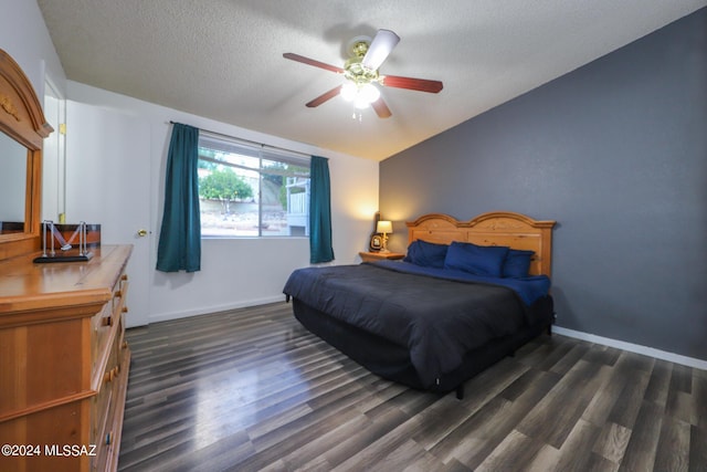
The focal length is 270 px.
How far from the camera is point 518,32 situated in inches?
92.4

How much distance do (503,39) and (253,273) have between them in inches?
149

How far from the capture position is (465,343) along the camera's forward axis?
1714mm

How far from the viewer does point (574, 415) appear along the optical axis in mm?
1640

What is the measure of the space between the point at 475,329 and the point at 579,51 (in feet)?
9.51

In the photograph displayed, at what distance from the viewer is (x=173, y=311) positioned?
124 inches

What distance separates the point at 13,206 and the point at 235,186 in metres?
2.46

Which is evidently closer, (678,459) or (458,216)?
(678,459)

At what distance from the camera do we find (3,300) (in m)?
0.58

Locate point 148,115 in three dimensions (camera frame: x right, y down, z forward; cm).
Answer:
(-225, -132, 300)

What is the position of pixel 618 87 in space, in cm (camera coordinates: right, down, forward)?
(257, -144, 266)

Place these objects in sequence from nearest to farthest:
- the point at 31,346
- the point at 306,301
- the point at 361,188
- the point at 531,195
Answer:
the point at 31,346, the point at 306,301, the point at 531,195, the point at 361,188

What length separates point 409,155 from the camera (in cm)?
462

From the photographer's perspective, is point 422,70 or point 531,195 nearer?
point 422,70

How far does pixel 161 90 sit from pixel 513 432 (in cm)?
402

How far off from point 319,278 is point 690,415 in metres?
2.64

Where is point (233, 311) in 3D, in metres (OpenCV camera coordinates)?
(-1.53, 0.96, 3.49)

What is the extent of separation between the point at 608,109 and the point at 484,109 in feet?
4.13

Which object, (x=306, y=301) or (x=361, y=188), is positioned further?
(x=361, y=188)

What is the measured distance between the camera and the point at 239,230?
148 inches

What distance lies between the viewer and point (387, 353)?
1918 mm

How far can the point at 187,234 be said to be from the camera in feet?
10.2

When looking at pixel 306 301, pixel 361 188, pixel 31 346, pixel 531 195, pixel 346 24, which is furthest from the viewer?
pixel 361 188
